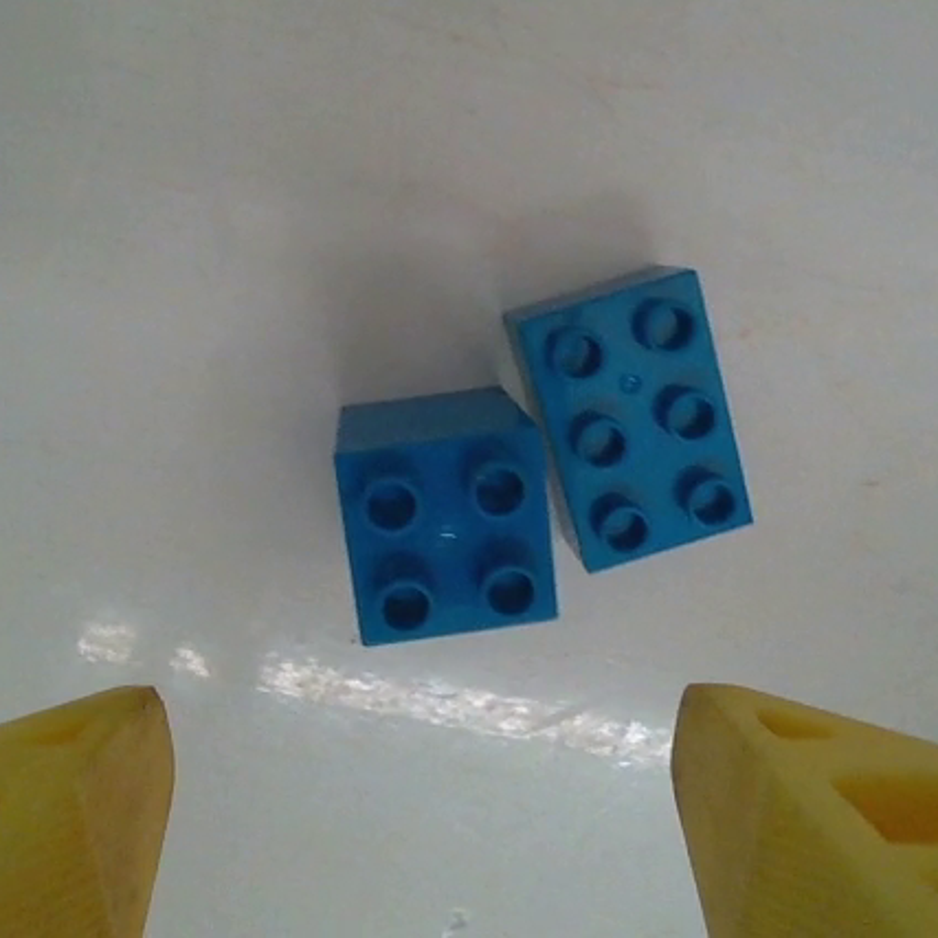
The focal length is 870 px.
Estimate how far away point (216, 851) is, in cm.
18.4
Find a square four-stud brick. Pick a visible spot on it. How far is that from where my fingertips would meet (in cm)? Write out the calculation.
Where the fingertips would meet: pixel (421, 731), depth ≈ 9.4 cm
Square four-stud brick: pixel (444, 515), depth ≈ 13.1 cm
Forward = object depth - fingertip depth = 13.1 - 9.4 = 3.7 cm
Right of the fingertips ≈ 0.4 cm
Down from the fingertips ≈ -1.9 cm
Distance = √(forward² + right² + down²) = √(3.7² + 0.4² + (-1.9)²) = 4.2 cm
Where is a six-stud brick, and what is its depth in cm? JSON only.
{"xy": [629, 414], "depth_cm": 15.0}
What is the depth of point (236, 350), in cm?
16.4
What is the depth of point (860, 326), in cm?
16.9
